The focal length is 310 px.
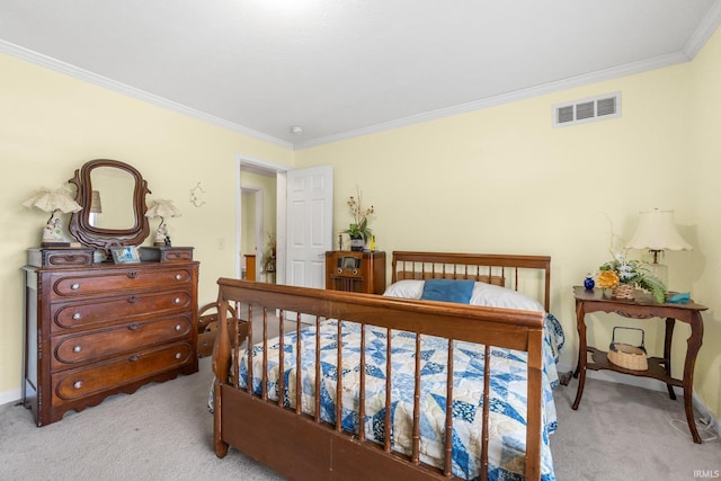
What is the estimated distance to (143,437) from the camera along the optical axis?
6.25 feet

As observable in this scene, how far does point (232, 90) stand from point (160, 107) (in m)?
0.84

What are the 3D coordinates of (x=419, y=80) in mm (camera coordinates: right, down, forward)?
(520, -1406, 2715)

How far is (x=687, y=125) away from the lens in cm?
235

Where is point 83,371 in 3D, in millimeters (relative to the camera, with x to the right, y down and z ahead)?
(-1955, 924, 2184)

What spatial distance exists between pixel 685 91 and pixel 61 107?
489 cm

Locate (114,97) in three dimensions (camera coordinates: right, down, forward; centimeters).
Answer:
(-222, -129, 278)

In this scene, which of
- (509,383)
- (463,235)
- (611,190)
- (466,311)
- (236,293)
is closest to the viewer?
(466,311)

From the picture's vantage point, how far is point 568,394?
243cm

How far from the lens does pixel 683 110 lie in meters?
2.36

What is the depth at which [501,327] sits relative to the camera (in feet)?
3.19

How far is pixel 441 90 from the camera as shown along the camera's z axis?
2.92 meters

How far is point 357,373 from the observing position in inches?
55.7

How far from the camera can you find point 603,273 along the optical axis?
2238 millimetres

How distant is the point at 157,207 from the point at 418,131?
9.22 feet

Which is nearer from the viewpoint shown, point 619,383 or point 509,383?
point 509,383

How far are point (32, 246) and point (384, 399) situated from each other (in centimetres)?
291

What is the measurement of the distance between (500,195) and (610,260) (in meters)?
1.05

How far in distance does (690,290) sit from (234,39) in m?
3.81

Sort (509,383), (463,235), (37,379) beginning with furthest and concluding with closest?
(463,235) → (37,379) → (509,383)

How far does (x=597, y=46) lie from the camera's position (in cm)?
225

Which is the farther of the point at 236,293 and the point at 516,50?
the point at 516,50

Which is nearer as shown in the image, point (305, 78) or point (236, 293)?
point (236, 293)
